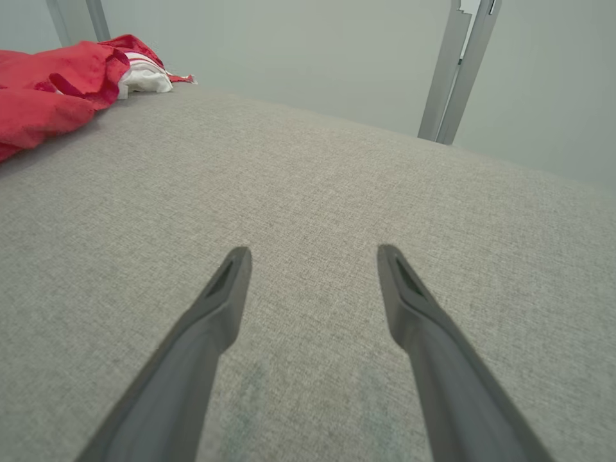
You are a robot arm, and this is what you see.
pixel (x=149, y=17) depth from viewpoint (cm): 81.6
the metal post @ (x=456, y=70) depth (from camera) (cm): 57.2
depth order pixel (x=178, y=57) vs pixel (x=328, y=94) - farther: pixel (x=178, y=57)
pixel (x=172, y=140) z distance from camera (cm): 29.7
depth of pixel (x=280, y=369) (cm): 13.6
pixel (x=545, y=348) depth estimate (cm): 14.7
